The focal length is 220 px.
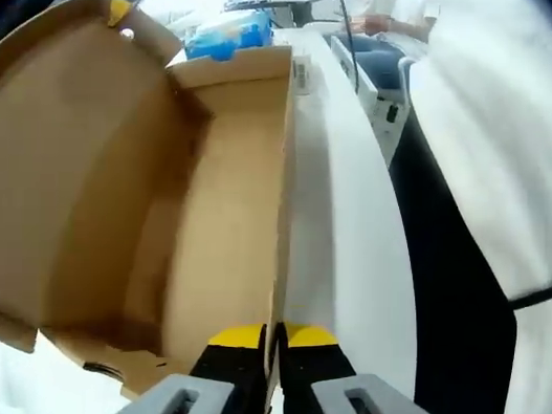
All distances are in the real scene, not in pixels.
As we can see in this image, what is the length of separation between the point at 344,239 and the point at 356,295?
46mm

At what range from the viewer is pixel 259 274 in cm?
16.9

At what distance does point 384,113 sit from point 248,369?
5.358 feet

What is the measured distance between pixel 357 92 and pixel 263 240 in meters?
0.39

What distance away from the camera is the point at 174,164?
244mm

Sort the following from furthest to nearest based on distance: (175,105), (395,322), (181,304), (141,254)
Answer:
(175,105), (141,254), (181,304), (395,322)

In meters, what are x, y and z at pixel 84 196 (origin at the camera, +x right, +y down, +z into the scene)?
(-0.155, -0.013, 0.130)

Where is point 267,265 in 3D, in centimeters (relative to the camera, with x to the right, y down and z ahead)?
(-0.7, 4.7, 17.2)

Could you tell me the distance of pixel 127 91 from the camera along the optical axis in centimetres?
16.8

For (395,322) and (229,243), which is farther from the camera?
(229,243)

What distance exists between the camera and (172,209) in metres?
0.21

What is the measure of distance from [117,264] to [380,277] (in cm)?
23.0

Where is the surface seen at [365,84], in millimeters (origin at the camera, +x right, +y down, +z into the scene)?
(170, -237, 353)

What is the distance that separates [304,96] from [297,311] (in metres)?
0.27

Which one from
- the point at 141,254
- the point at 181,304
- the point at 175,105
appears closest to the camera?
the point at 181,304

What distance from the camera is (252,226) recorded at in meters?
0.19

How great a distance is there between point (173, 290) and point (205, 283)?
0.03 m

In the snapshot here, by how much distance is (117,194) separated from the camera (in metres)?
0.17

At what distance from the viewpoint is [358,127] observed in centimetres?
24.2

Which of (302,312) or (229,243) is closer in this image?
(302,312)

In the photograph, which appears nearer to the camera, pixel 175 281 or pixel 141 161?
pixel 175 281

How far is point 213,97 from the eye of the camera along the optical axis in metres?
0.26

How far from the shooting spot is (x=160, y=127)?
0.744 feet
